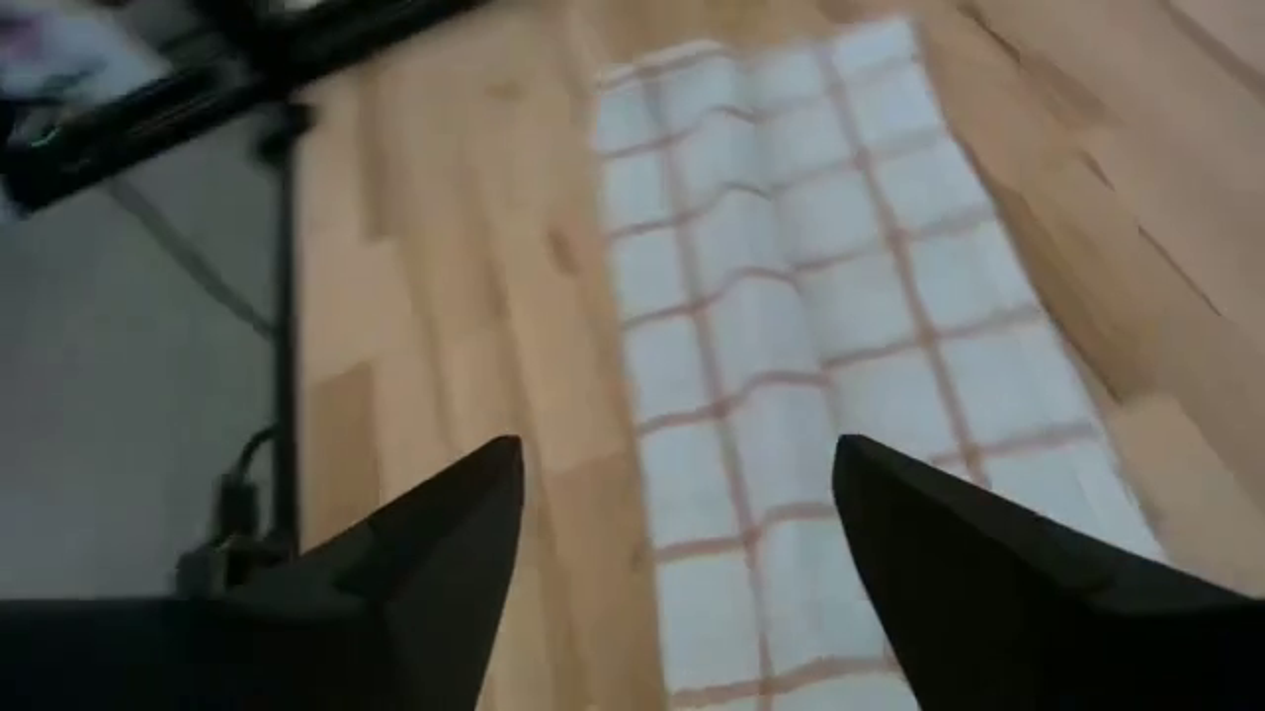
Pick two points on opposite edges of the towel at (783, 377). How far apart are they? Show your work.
Real size ≈ 19.9 cm
Endpoints: (630, 398), (1059, 340)
Size in the image = √((1059 - 630)² + (398 - 340)²) = 433 px
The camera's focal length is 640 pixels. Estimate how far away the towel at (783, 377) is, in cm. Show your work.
Distance = focal length · real size / size in the image = 640 · 19.9 / 433 = 29.4 cm
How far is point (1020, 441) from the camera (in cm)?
26.9
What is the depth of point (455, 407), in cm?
35.4
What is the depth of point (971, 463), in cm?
27.1
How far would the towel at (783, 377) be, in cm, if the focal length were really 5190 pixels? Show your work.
Distance = focal length · real size / size in the image = 5190 · 19.9 / 433 = 238.5 cm
